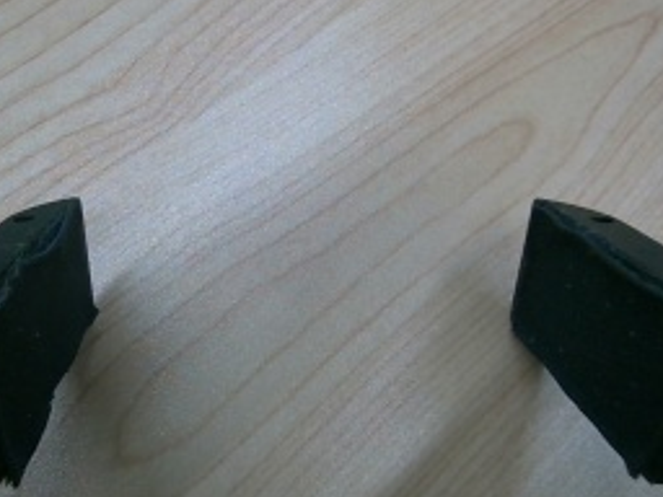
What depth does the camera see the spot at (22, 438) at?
6.7cm
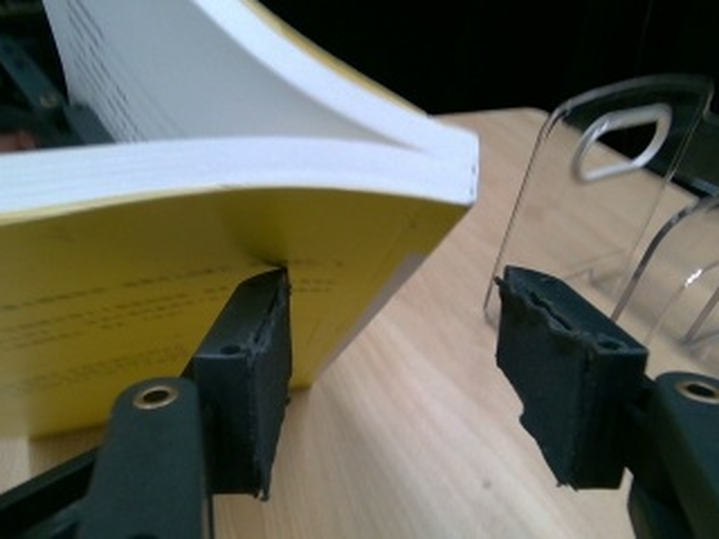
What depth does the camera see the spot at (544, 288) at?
9.2cm
